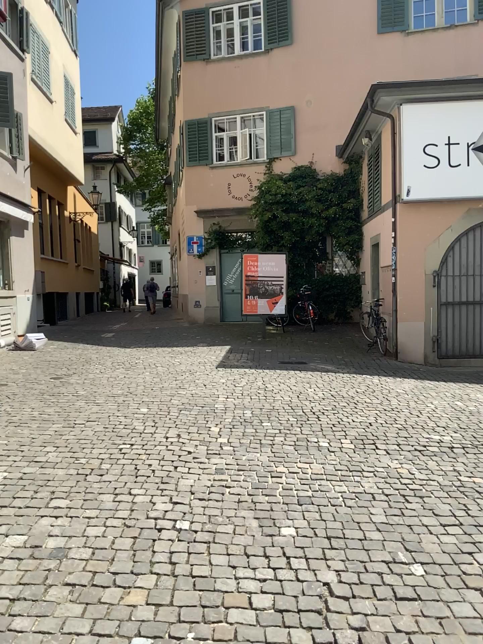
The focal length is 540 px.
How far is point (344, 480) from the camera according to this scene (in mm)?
3891

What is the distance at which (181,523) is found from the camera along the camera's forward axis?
3111 millimetres

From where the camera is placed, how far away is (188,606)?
234cm

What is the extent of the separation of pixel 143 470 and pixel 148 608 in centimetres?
163

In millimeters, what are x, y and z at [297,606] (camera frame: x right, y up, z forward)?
(241, -1271, 2381)

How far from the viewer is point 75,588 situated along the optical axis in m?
2.45

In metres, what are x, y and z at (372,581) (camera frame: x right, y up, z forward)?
(0.63, -1.27, 2.60)

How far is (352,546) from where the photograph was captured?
9.61ft

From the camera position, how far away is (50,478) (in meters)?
3.73

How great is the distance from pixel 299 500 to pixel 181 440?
1460mm

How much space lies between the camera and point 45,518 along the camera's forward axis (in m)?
3.14

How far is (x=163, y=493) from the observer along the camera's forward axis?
3521 millimetres

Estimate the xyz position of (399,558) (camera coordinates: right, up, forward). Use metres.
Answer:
(0.83, -1.25, 2.81)

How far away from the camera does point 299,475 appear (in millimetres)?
3967
